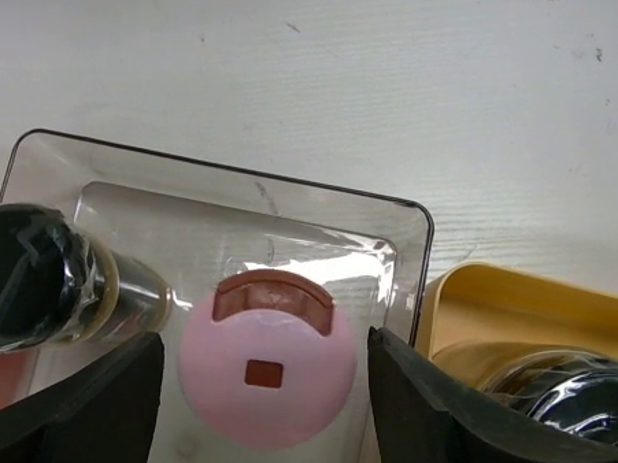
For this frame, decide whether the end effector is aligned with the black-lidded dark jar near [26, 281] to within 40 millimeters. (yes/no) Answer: No.
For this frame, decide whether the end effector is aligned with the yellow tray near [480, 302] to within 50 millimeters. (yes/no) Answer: No.
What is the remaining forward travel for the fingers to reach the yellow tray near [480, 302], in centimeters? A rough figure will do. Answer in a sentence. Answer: Along the tool axis, the yellow tray near [480, 302] sits beyond the tool tip by 6 centimeters.
